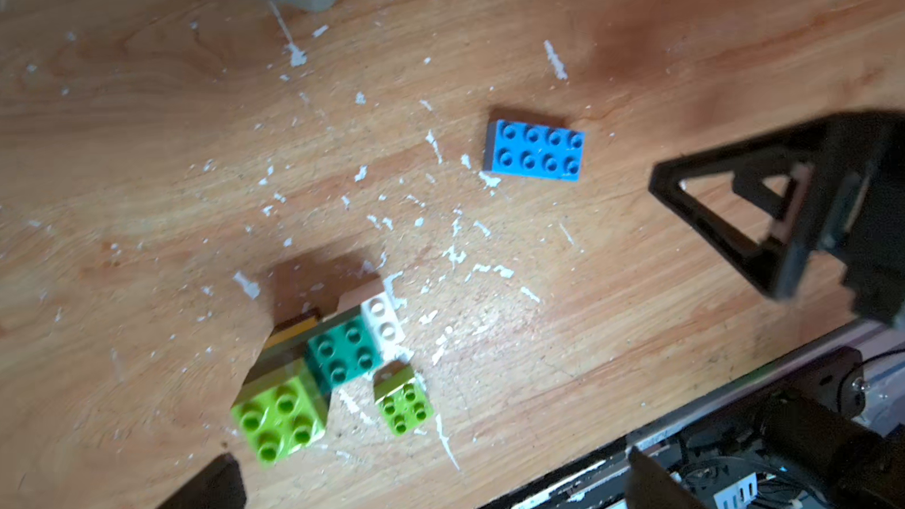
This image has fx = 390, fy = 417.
> I'm curious, is the lime brick near [400, 395] narrower than 2 cm?
Options: Yes | No
No
> To get the blue brick near [527, 150] onto the lime brick near [400, 395], is the required image direction down or up?
Options: down | up
down
